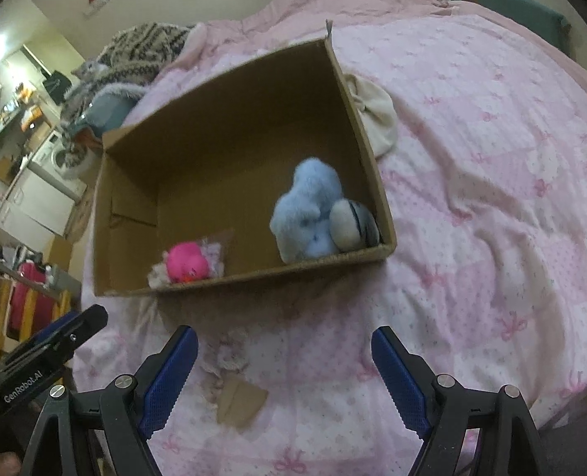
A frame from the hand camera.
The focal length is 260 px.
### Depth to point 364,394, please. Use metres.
0.155

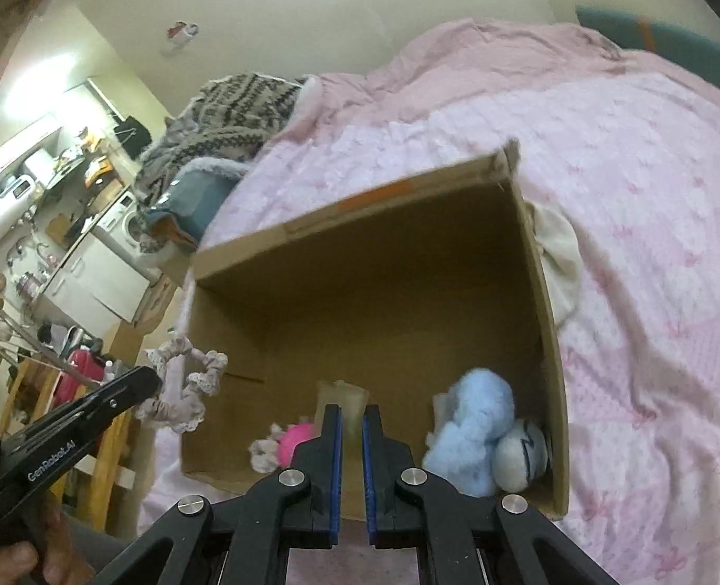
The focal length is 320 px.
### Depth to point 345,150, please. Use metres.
0.721

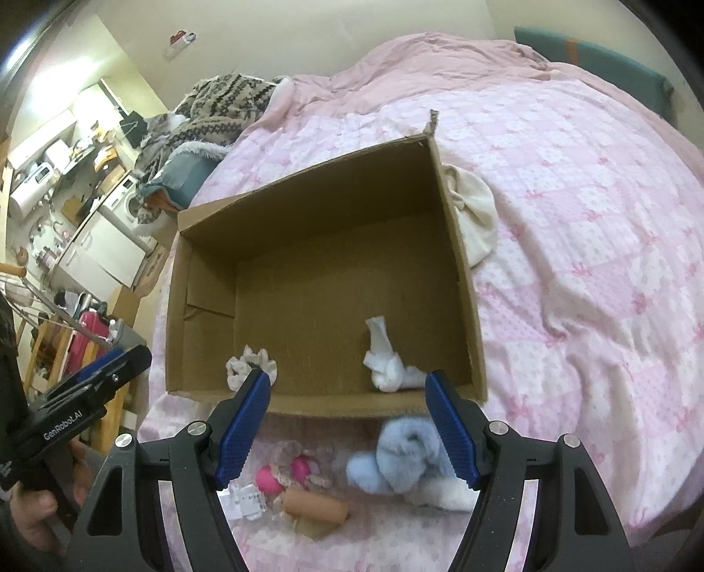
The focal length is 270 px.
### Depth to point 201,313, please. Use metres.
0.287

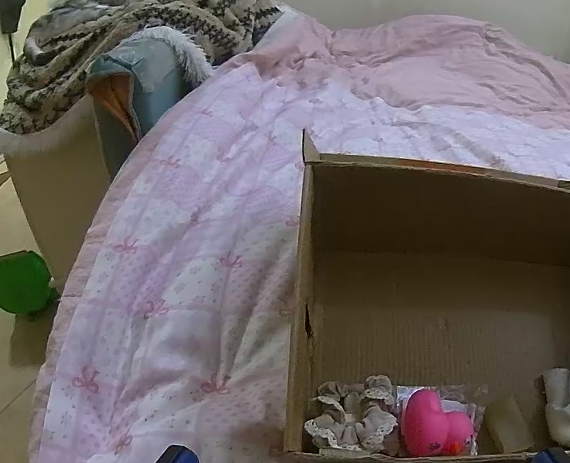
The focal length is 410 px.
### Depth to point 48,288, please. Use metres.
1.007

